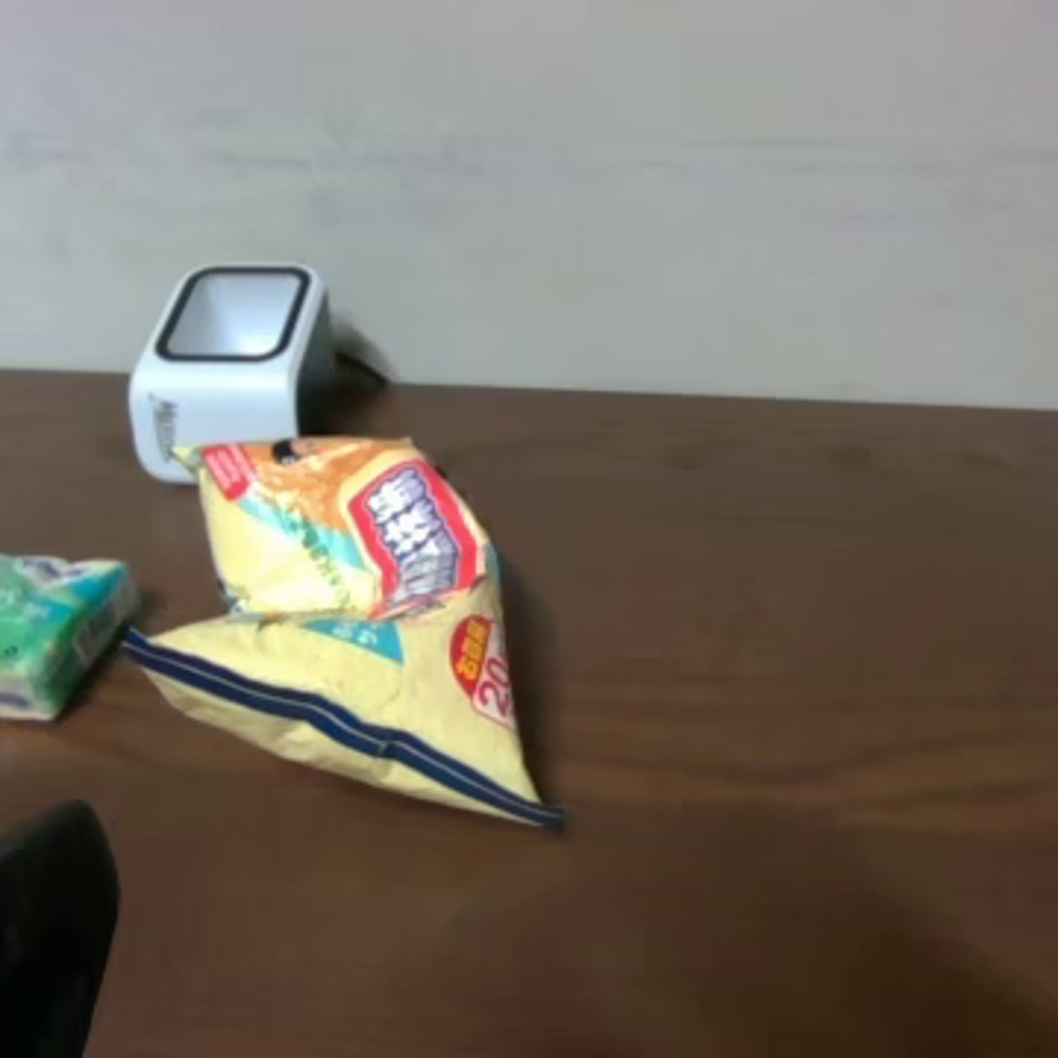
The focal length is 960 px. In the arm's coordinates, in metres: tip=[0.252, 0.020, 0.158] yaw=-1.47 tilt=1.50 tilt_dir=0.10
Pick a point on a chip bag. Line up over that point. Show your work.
Chip bag: at (357, 674)
Where the gripper would land: below the picture
Gap right in the picture ≈ -0.066 m
Gap up in the picture ≈ 0.155 m
Picture right, in the arm's axes = (cos(yaw), sin(yaw)) = (cos(-1.47), sin(-1.47)) = (0.101, -0.995)
Picture up, in the arm's axes = (-sin(yaw), cos(yaw)) = (0.995, 0.101)
Move = gap right * picture right + gap up * picture up = -0.066 * (0.101, -0.995) + 0.155 * (0.995, 0.101) = (0.148, 0.081) m
Target = tip + move = (0.252, 0.020) + (0.148, 0.081) = (0.400, 0.101) m
Distance to move = sqrt(0.148^2 + 0.081^2) = 0.169 m
Lined up already (within 0.02 m)? 0.169 >= 0.02, so no
